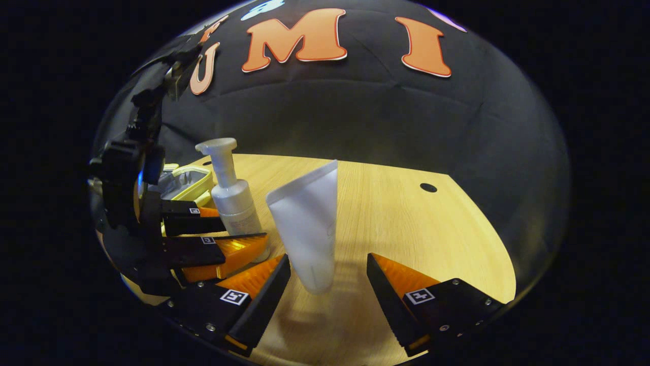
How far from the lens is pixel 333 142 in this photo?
50.7 centimetres

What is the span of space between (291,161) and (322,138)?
5.42 inches

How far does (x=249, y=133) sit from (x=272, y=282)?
60.7cm

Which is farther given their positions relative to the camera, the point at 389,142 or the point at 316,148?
the point at 316,148

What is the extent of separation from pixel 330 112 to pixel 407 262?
0.459 meters

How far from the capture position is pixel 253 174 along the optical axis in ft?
1.507

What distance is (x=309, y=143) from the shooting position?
528 millimetres

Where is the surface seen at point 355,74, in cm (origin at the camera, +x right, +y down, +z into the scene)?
(7.8, -34.9, 33.6)

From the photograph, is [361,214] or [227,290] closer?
[227,290]

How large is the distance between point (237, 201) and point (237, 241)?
1.93 inches

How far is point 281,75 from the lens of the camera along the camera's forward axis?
1.211 ft

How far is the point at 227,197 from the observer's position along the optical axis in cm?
13.7

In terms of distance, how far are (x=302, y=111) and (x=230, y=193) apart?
0.415 meters

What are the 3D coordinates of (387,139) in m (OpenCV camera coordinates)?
(0.186, -0.169, 0.453)

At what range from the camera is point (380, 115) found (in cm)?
40.6

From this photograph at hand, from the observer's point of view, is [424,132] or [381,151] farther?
[381,151]

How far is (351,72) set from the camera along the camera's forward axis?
13.14 inches

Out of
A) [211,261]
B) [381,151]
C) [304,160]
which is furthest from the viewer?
[304,160]

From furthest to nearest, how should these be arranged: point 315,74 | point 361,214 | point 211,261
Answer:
point 315,74 > point 361,214 > point 211,261

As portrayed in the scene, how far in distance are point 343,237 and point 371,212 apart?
0.090m

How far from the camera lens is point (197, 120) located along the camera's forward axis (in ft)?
1.725

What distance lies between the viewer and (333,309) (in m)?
0.138

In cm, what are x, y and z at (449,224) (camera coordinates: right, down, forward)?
(25.4, 8.5, 25.9)
